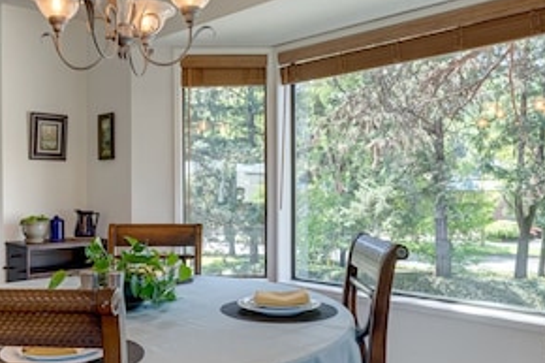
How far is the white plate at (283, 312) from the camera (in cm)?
167.0
